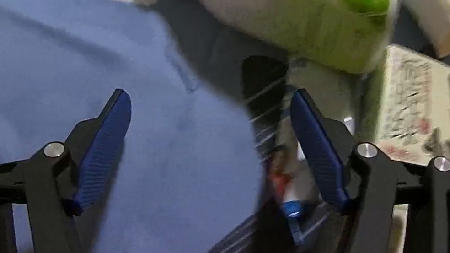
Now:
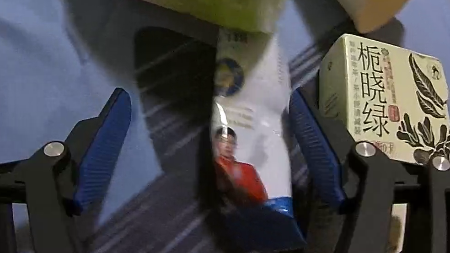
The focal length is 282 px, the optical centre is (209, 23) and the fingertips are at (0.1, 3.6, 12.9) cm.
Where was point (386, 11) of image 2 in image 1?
out of view
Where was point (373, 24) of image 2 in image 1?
out of view
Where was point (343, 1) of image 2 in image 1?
[426, 30]
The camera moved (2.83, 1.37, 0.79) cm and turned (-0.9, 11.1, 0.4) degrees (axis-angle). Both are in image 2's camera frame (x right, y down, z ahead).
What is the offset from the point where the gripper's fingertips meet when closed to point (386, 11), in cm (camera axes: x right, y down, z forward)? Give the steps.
In image 1: out of view, so can't triangulate
Estimated depth ≈ 16.0 cm
Right of the camera ≈ 11.7 cm
Down from the camera ≈ -0.8 cm
Offset = (right, down, depth) − fingertips = (11.7, -0.8, 16.0) − (0.1, 3.6, 12.9) = (11.6, -4.4, 3.1) cm
Between the fingers? no
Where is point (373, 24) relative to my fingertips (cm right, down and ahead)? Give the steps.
In image 1: out of view, so can't triangulate
Estimated depth ≈ 16.3 cm
Right of the camera ≈ 10.8 cm
Down from the camera ≈ 0.0 cm
Offset = (right, down, depth) − fingertips = (10.8, 0.0, 16.3) − (0.1, 3.6, 12.9) = (10.7, -3.6, 3.4) cm
Between the fingers? no
